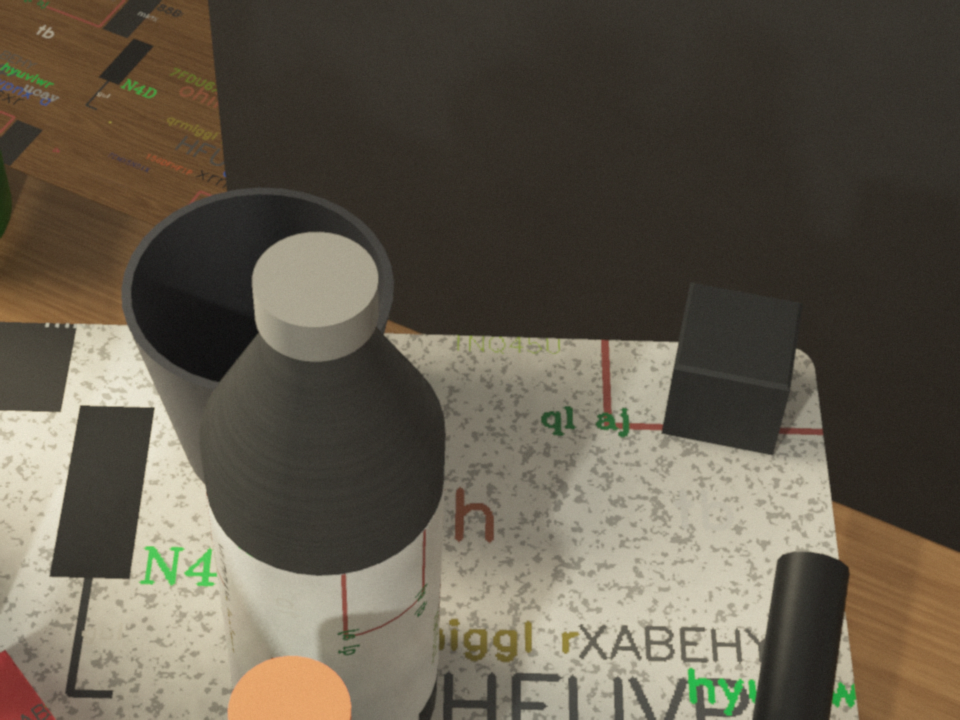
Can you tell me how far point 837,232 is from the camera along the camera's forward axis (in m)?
1.047

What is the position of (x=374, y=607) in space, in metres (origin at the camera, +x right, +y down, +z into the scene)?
(-0.029, 0.067, 0.516)

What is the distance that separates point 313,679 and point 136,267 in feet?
0.634

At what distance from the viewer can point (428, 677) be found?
57.8 cm

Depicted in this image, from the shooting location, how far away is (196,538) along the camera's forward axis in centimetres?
64.5

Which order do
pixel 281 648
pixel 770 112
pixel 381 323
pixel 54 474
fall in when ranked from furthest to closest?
pixel 770 112
pixel 54 474
pixel 381 323
pixel 281 648

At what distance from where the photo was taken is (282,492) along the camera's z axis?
47.7 cm

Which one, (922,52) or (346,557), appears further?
(922,52)

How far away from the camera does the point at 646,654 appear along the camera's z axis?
623 mm

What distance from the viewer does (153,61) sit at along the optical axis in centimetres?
199.9

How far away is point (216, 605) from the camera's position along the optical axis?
2.065 feet

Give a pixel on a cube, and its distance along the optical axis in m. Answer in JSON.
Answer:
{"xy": [732, 369], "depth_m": 0.648}

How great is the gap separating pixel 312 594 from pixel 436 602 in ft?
0.194

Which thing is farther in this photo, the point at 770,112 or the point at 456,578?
the point at 770,112

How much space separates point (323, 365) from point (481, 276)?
0.763 m

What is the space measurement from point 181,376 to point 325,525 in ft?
0.404

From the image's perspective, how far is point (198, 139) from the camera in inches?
75.98

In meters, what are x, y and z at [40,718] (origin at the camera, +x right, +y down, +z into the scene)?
(-0.132, 0.108, 0.572)
